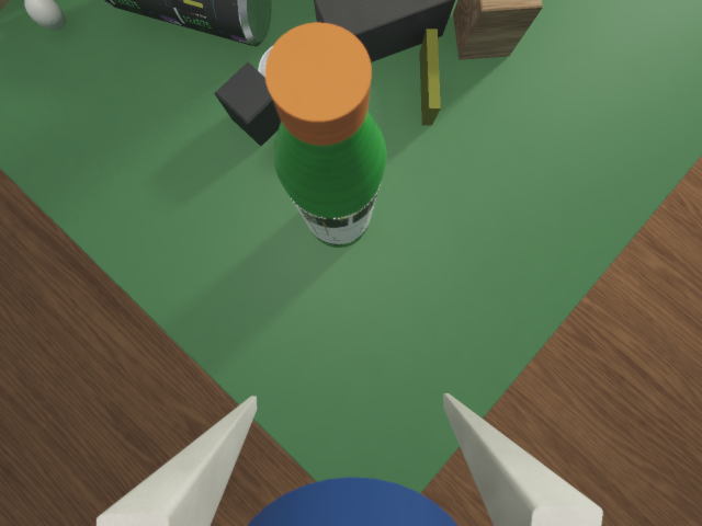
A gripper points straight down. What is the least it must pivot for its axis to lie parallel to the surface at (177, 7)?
16°
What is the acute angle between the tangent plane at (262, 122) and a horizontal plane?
90°
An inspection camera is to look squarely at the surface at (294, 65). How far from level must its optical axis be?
90°
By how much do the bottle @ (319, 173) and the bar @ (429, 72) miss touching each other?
0.084 meters
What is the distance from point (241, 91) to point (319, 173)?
0.158 meters
